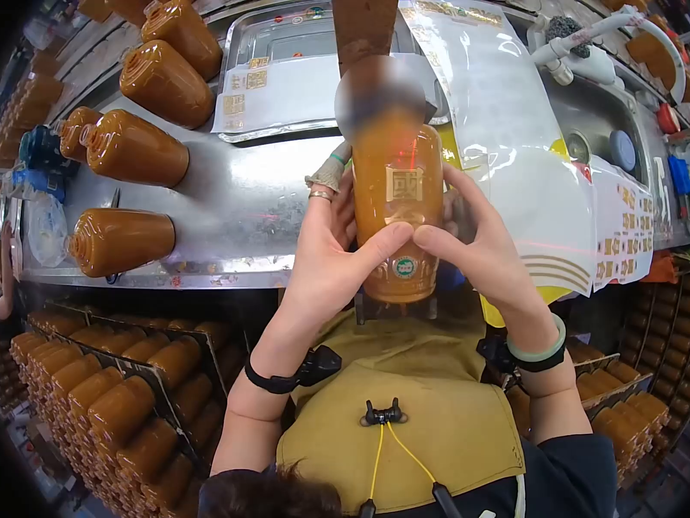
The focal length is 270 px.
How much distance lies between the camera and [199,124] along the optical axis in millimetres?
330

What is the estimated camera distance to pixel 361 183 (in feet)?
0.746

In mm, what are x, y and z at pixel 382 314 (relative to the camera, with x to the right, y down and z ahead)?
(49, 73, 341)

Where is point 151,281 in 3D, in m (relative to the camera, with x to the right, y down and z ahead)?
(-0.334, 0.041, 0.366)

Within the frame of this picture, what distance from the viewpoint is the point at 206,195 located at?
35.4cm

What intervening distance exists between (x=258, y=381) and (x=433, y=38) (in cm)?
51.3

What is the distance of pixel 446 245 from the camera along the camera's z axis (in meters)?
0.205

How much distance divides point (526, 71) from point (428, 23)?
0.184 m

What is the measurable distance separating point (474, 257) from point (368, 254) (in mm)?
88

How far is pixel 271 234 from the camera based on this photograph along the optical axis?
349mm

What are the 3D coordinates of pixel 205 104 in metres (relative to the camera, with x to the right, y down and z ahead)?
(-0.216, -0.229, 0.311)

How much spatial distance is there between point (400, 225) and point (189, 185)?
33.6 centimetres

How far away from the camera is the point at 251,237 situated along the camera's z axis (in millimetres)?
351

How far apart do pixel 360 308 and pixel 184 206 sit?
12.24 inches

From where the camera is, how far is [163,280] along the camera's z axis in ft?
1.197

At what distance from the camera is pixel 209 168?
0.349 meters

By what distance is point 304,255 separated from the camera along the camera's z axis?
0.215 m

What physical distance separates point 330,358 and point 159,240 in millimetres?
315
